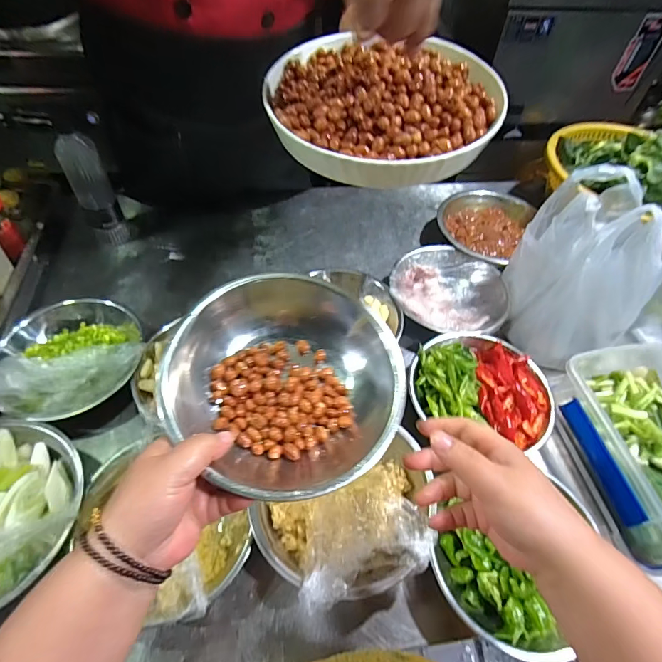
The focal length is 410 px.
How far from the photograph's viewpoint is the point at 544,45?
64.98 inches

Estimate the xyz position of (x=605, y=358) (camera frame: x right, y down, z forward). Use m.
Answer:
(0.405, 0.040, 0.608)

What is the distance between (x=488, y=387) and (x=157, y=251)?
61.2cm

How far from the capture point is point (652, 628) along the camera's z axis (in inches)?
9.11

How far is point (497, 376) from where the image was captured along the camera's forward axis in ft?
1.849

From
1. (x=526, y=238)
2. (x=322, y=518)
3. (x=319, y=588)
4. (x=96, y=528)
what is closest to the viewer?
(x=96, y=528)

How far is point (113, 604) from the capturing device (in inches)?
9.55

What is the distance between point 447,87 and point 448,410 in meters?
0.364

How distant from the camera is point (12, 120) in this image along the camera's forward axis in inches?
53.99

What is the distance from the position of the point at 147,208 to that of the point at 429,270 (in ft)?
1.731

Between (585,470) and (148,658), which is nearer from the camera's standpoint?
(148,658)

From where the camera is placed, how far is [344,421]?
0.354 m

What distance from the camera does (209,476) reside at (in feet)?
0.955

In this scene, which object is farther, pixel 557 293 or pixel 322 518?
pixel 557 293

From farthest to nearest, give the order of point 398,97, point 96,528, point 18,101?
1. point 18,101
2. point 398,97
3. point 96,528

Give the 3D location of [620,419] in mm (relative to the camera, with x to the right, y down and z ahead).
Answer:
(382, 117, 544)

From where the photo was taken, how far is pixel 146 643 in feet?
1.345

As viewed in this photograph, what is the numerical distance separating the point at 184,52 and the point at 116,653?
78.1cm

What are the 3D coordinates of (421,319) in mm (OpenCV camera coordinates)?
(140, -17, 633)

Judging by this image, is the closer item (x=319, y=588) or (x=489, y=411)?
(x=319, y=588)

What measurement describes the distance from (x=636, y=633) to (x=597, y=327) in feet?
1.474

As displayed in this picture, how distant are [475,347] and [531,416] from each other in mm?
142

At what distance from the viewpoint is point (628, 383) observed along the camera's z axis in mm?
587
